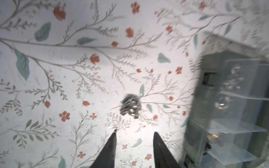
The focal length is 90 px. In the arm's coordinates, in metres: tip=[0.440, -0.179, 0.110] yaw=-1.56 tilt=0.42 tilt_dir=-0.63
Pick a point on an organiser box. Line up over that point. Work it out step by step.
Organiser box: pixel (215, 101)
Spot straight below the gripper: (121, 105)
Offset right in the image ~ 0.174 m
Offset up in the image ~ 0.007 m
Image right, in the arm's axes = (cos(yaw), sin(yaw)) = (cos(-1.56), sin(-1.56)) = (0.011, -1.000)
Image up, in the arm's axes = (-sin(yaw), cos(yaw)) = (1.000, 0.011)
Move = offset right * image right + offset up * image up = 0.174 * (0.011, -1.000) + 0.007 * (1.000, 0.011) = (0.009, -0.174) m
Goal = tip + move = (0.440, -0.179) + (0.009, -0.174) = (0.449, -0.353) m
Length of the move = sqrt(0.009**2 + (-0.174)**2) = 0.174 m
Lined up before moving (within 0.02 m)? 0.174 >= 0.02, so no
